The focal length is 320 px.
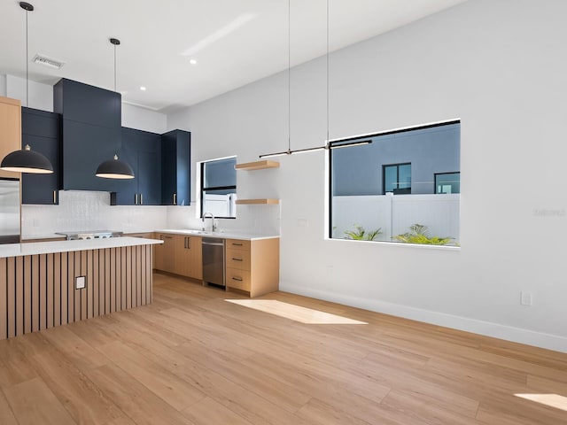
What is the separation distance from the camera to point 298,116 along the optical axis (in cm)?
486

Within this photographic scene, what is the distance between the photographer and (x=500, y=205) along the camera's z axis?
323 cm

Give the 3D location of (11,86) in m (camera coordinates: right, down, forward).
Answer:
(-4.34, -2.02, 5.18)

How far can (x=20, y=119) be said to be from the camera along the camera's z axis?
14.8 feet

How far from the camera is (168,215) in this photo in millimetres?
7289

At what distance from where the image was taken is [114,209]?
21.2ft

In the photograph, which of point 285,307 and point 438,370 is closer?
point 438,370

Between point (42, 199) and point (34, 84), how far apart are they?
1987 mm

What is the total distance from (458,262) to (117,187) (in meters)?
5.67

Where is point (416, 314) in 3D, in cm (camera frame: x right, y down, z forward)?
(154, 118, 374)

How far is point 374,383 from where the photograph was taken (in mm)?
2422

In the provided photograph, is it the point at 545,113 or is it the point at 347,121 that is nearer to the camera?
the point at 545,113

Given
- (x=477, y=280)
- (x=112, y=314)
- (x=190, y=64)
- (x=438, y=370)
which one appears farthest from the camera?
(x=190, y=64)

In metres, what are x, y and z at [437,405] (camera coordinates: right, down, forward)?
(1.02, 1.28, 2.16)

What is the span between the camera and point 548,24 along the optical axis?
9.81 ft

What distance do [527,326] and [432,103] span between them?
2.46 m

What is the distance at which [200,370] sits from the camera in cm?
261

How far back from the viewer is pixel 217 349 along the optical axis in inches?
118

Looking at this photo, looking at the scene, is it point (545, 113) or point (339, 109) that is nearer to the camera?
point (545, 113)

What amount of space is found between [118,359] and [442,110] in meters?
4.04

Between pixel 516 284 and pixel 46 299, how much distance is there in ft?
15.9

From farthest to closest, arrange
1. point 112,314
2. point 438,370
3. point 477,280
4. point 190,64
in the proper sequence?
point 190,64, point 112,314, point 477,280, point 438,370

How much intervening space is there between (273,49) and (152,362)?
3.95m
